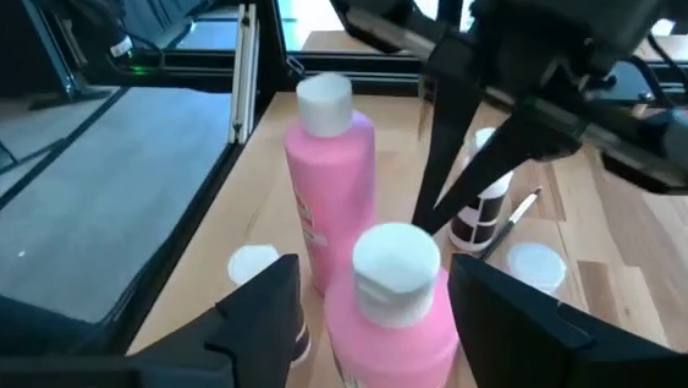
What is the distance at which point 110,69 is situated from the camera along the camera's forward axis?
541 millimetres

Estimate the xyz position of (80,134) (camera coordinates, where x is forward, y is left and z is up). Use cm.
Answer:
(199.8, 134.1, 30.4)

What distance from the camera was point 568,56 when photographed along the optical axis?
0.504 ft

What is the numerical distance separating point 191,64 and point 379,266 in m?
0.541

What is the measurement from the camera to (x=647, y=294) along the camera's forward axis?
0.920 ft

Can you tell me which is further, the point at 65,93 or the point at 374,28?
the point at 65,93

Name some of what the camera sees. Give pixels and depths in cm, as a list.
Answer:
- paint bottle (398, 309): 12.1 cm
- black-and-white bottle (479, 212): 28.4 cm

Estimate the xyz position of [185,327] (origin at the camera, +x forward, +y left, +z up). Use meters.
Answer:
(0.065, 0.026, -0.022)

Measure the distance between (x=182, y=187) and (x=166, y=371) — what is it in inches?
68.07

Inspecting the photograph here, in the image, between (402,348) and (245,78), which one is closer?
(402,348)

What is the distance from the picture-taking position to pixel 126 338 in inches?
11.09

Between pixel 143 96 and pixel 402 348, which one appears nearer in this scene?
pixel 402 348

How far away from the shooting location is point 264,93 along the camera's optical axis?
0.498 metres

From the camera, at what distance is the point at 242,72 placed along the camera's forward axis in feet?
1.467

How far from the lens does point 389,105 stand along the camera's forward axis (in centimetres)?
47.3

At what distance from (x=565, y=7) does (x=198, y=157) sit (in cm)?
181.4

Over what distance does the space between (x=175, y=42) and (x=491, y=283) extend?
309.0 cm

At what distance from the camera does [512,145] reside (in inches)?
6.69
